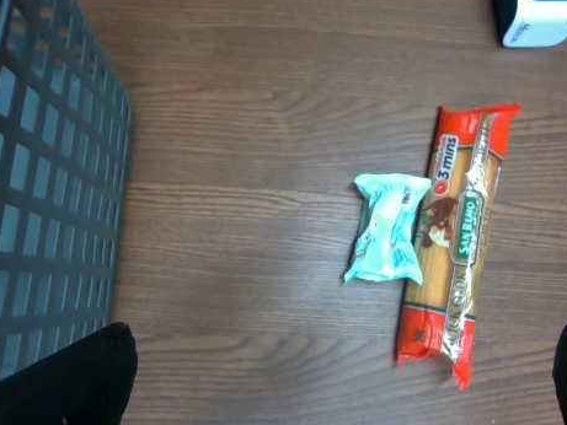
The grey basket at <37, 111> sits 27 cm from the gripper's fingertips.
